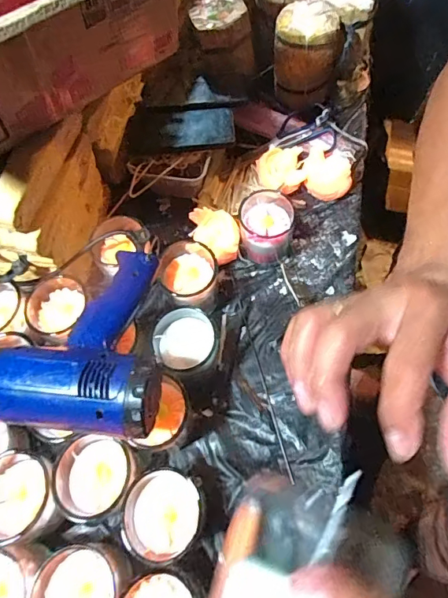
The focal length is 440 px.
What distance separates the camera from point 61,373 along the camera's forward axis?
0.417 meters

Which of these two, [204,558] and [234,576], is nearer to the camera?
[234,576]

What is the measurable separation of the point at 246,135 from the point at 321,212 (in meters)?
0.171

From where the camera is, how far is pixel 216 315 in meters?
0.597

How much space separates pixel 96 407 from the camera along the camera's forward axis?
40.8cm

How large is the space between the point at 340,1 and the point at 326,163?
0.836 feet

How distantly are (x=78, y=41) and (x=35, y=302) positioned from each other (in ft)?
1.017

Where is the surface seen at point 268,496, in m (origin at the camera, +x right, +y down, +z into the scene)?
(0.045, 0.196, 0.522)

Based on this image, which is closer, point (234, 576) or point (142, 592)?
point (234, 576)

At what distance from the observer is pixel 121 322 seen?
18.38 inches

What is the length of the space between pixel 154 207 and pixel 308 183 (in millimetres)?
232

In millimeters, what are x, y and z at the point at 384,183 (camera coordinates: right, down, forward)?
(501, -370, 1338)

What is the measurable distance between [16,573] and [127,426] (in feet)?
0.560

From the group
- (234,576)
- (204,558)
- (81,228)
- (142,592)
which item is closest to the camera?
(234,576)

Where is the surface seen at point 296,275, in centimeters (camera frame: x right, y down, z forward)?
(9.8, -4.0, 60.9)

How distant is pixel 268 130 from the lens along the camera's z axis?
656 millimetres

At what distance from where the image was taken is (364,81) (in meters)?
0.718

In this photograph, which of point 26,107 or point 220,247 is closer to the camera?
point 26,107

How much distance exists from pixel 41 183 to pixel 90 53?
0.142 meters

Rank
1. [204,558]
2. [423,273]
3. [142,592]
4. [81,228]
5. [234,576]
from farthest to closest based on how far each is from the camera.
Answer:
[81,228] > [204,558] > [142,592] > [423,273] > [234,576]

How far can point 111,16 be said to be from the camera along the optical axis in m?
0.378

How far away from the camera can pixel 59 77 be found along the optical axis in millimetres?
395

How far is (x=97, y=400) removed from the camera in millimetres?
408
